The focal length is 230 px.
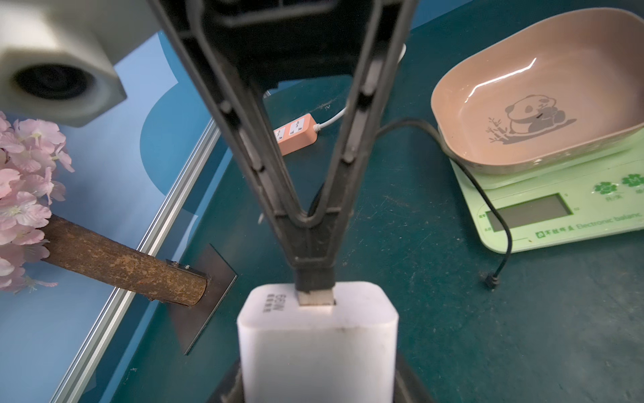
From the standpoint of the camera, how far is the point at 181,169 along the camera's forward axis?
0.52m

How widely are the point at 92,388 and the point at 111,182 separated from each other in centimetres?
34.1

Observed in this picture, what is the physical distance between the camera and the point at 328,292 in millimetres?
72

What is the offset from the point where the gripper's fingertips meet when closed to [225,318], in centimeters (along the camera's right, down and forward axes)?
(-14.3, 9.3, 25.3)

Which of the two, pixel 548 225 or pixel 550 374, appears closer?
pixel 550 374

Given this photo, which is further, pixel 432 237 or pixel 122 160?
pixel 122 160

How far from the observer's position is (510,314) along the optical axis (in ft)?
0.61

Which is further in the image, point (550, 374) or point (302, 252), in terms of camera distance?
point (550, 374)

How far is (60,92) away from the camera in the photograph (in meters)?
0.07

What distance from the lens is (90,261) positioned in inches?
11.17

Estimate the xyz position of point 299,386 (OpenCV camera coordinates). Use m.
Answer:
(-0.005, 0.046, 0.066)

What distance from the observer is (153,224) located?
1.481 ft

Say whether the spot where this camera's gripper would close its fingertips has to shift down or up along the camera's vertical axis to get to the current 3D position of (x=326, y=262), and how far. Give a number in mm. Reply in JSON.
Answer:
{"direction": "up", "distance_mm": 38}

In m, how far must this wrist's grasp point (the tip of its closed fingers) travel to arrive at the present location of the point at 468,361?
0.17

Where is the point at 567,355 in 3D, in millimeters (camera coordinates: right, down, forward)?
(179, 91, 161)

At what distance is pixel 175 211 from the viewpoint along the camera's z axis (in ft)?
1.58

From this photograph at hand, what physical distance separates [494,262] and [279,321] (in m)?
0.22

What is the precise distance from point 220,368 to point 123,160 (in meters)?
0.41

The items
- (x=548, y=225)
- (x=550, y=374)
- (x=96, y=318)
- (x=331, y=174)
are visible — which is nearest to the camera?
(x=331, y=174)

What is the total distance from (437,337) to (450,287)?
0.04 metres

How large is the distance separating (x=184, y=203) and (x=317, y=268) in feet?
1.76

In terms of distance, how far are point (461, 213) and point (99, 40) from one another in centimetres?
28.1

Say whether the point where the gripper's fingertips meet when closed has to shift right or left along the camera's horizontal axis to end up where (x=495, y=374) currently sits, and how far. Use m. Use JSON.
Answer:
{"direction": "right", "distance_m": 0.139}

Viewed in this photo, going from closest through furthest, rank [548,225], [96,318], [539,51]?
1. [548,225]
2. [539,51]
3. [96,318]

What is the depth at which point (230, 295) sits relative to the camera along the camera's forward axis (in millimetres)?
365

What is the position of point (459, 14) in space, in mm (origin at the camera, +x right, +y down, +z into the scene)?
(240, -322, 382)

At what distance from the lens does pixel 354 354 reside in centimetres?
6.4
